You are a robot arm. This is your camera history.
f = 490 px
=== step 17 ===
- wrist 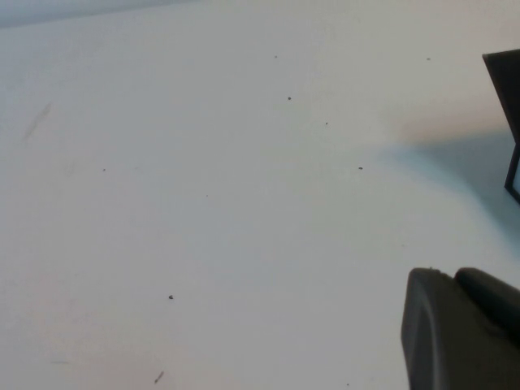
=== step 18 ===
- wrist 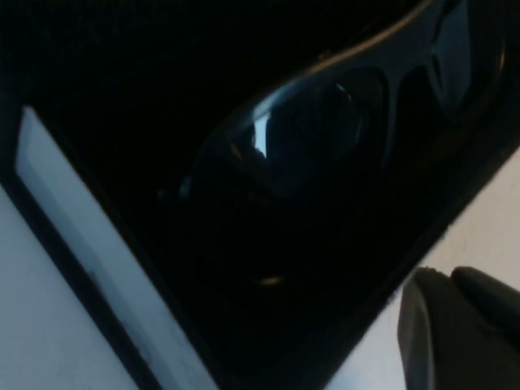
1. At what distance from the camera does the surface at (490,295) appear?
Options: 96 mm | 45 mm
96 mm
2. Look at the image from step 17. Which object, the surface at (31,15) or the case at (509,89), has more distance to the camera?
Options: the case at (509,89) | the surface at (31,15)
the surface at (31,15)
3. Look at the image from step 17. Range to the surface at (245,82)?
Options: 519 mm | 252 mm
519 mm
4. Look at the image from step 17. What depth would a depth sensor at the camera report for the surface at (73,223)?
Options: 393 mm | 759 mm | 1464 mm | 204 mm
393 mm
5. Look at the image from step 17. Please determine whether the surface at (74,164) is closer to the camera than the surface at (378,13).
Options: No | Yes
Yes
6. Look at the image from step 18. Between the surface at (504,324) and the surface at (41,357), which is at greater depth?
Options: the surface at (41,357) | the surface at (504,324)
the surface at (41,357)
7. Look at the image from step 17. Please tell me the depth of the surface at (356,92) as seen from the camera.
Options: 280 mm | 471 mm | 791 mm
471 mm
